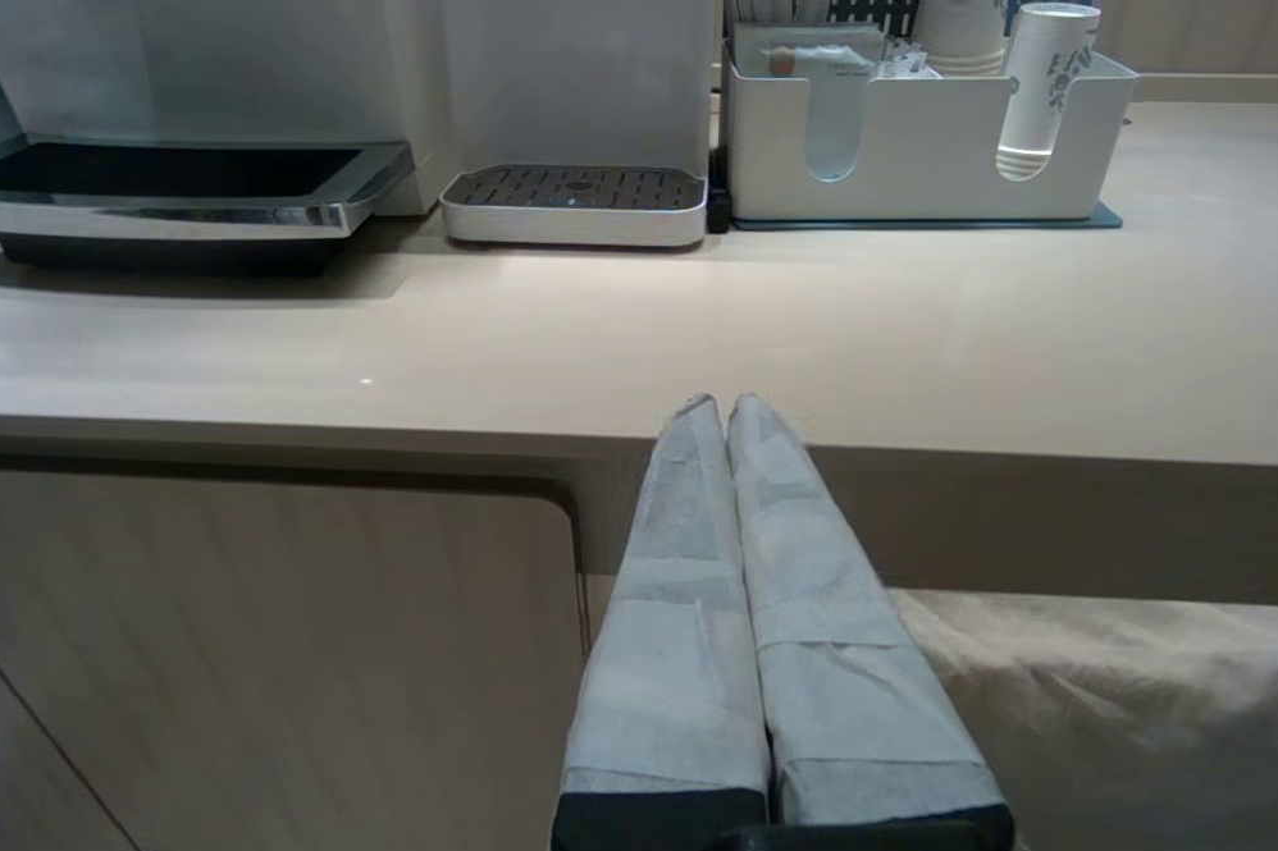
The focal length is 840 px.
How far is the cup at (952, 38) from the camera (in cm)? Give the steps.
True span ≈ 6.3 cm
Endpoints: (914, 38), (1003, 38)
Apparent span = 1003 − 914 = 89 px
Depth = focal length × true span ÷ apparent span = 840 × 6.3 ÷ 89 = 59.5 cm
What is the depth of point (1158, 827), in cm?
69.6
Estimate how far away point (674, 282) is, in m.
0.54
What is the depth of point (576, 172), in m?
0.62
